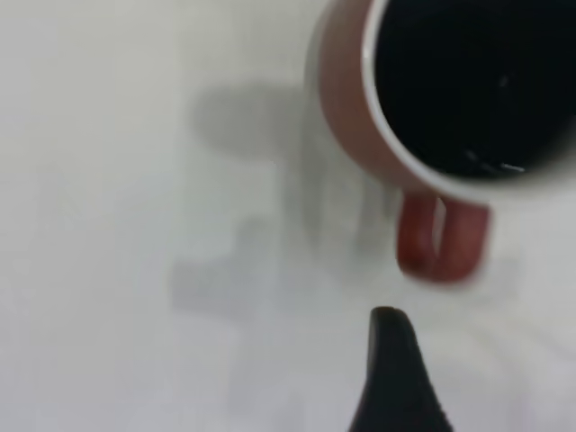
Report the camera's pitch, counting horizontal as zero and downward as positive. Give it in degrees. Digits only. 77
